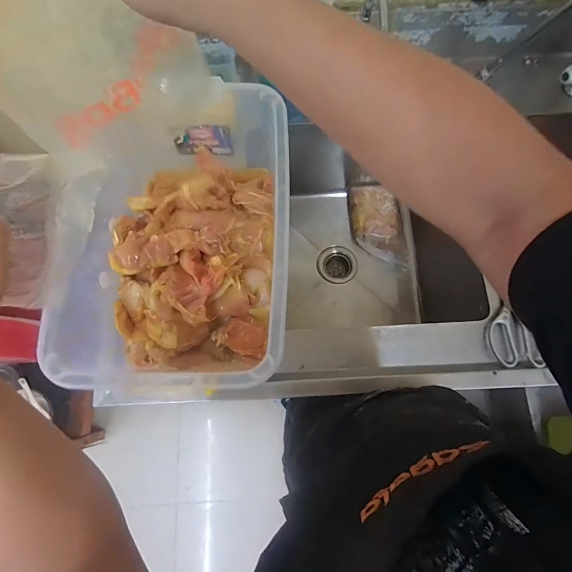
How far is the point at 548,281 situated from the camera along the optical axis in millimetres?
191

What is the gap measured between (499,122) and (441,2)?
0.71 meters

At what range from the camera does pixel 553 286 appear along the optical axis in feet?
0.62

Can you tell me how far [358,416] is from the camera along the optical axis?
1.503ft

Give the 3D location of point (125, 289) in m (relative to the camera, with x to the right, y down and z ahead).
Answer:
(-0.243, 0.005, 0.499)

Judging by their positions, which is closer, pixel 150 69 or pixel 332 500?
pixel 332 500

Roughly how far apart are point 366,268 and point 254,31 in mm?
805

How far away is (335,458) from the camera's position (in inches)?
15.53

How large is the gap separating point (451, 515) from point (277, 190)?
1.206 feet

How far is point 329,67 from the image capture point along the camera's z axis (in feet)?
0.64

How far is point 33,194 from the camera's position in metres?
0.32

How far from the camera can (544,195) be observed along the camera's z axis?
0.19 m

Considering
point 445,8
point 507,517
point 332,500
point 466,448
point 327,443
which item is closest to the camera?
point 507,517

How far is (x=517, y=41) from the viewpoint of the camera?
0.72m

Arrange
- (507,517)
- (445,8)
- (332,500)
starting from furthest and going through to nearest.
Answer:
(445,8) > (332,500) > (507,517)

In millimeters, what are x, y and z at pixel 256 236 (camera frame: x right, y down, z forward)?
(-50, -83, 556)

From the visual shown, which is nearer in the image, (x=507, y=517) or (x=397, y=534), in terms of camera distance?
(x=507, y=517)

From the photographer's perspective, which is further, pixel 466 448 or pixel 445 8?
pixel 445 8

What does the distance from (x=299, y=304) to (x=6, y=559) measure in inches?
29.77

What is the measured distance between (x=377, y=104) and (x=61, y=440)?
36.8 cm

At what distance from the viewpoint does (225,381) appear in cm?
37.4

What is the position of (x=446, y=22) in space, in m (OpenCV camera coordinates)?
(0.333, -0.546, 0.683)

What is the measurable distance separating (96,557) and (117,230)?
0.40m
